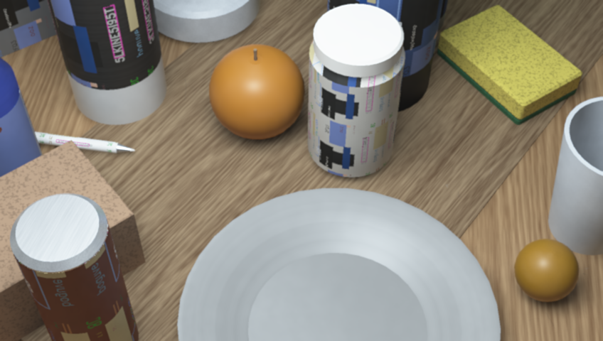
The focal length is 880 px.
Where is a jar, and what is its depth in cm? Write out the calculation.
Pixel: (354, 89)
Edge pixels: (309, 89), (400, 92)
Size in pixels = √((400 - 309)² + (92 - 89)²) = 91 px
Actual size ≈ 6.4 cm
Distance from the camera = focal length · actual size / size in pixels = 880 · 6.4 / 91 = 61.9 cm
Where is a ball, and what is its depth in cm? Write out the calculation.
Pixel: (546, 270)
Edge pixels: (524, 247), (569, 292)
Size in pixels = √((569 - 524)² + (292 - 247)²) = 64 px
Actual size ≈ 4.1 cm
Distance from the camera = focal length · actual size / size in pixels = 880 · 4.1 / 64 = 56.4 cm
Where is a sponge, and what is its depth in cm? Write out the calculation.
Pixel: (508, 64)
Edge pixels: (463, 21), (555, 104)
Size in pixels = √((555 - 463)² + (104 - 21)²) = 124 px
Actual size ≈ 10.6 cm
Distance from the camera = focal length · actual size / size in pixels = 880 · 10.6 / 124 = 75.2 cm
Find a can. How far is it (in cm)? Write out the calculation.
Pixel: (73, 270)
Edge pixels: (27, 286), (118, 261)
Size in pixels = √((118 - 27)² + (286 - 261)²) = 94 px
Actual size ≈ 5.1 cm
Distance from the camera = focal length · actual size / size in pixels = 880 · 5.1 / 94 = 47.7 cm
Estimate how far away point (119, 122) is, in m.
0.706
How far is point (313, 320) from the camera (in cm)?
59.2
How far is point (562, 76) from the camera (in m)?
0.711
